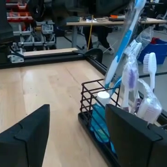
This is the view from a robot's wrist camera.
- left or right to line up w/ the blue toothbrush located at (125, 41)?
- Right
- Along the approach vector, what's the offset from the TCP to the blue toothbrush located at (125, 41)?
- 5.7 in
